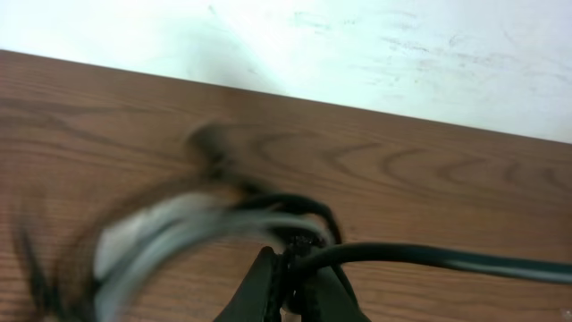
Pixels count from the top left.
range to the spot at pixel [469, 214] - 45.4 centimetres
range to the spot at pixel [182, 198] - 36.9 centimetres
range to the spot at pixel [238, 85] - 45.9 centimetres
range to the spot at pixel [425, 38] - 36.8 centimetres
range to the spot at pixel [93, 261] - 31.8 centimetres
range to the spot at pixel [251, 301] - 6.0 centimetres
